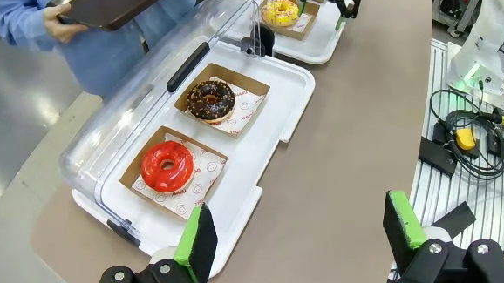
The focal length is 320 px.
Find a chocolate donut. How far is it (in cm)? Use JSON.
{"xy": [212, 99], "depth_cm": 58.9}
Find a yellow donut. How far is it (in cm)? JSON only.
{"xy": [280, 12], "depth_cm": 75.4}
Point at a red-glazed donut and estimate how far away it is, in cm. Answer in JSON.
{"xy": [167, 165], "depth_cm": 50.9}
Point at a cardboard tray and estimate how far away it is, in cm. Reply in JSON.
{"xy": [214, 70], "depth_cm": 63.8}
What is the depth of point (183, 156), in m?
0.507
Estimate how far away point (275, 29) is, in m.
0.746
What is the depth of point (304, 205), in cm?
50.9
